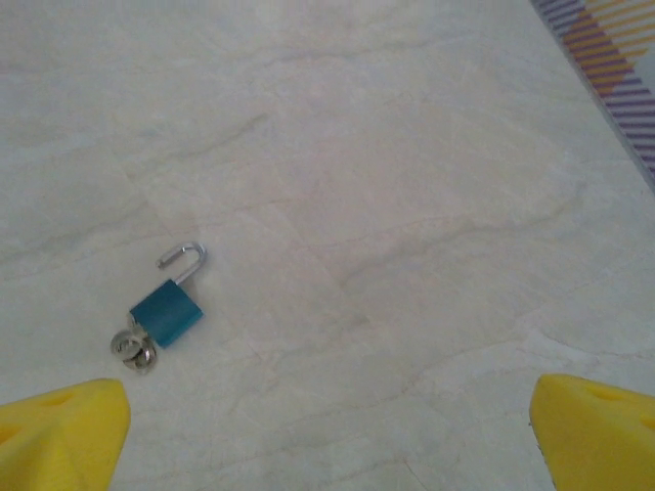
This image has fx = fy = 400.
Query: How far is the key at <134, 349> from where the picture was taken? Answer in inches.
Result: It's about 7.3 inches away.
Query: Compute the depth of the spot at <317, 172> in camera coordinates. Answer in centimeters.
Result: Around 24.6 centimeters.
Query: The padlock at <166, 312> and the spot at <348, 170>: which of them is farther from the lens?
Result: The spot at <348, 170> lies farther out.
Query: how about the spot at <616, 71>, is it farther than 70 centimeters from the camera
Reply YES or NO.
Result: NO.
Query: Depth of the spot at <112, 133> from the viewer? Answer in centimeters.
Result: 25.0 centimeters from the camera.
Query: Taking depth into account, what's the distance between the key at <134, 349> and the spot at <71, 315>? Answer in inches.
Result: Straight line: 1.5 inches.
